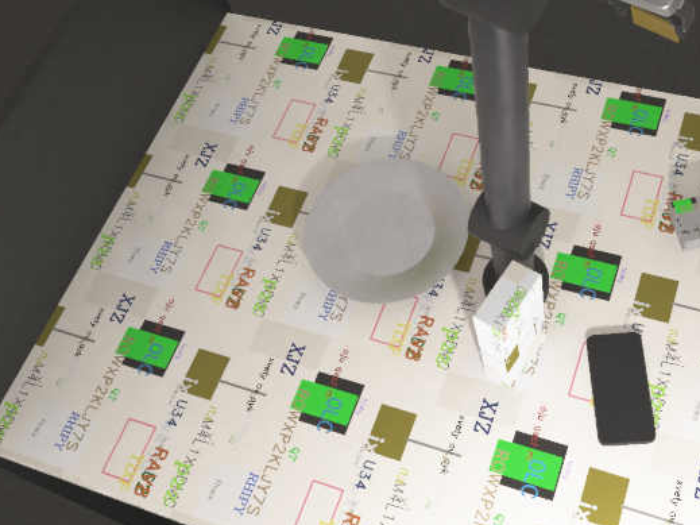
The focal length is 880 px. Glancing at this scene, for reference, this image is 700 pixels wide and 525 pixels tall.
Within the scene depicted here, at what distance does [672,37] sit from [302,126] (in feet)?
1.90

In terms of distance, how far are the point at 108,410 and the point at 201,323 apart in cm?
17.1

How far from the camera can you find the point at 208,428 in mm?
1208

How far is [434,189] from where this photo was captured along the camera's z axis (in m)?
1.29

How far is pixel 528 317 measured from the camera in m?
1.04

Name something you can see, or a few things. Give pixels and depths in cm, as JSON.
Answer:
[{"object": "tile", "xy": [653, 23], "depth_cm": 116.9}, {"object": "box", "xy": [511, 324], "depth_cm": 99.2}, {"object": "phone", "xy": [621, 389], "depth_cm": 109.7}]

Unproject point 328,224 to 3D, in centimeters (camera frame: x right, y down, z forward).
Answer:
(-3.1, -5.6, 130.6)

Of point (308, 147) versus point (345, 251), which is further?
point (308, 147)

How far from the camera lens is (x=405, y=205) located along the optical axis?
4.266 ft

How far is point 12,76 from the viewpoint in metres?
2.56

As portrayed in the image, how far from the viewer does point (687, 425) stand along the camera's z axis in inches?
41.94

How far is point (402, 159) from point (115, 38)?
1.493 ft

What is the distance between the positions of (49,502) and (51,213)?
2.880 feet

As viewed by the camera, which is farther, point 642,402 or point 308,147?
point 308,147

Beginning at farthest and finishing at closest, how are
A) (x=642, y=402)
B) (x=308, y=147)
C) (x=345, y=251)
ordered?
1. (x=308, y=147)
2. (x=345, y=251)
3. (x=642, y=402)

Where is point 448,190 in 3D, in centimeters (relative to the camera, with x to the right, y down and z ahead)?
(14.4, -10.5, 128.3)

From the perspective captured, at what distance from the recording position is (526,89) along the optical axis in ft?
2.72

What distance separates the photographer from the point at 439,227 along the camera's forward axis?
1268mm
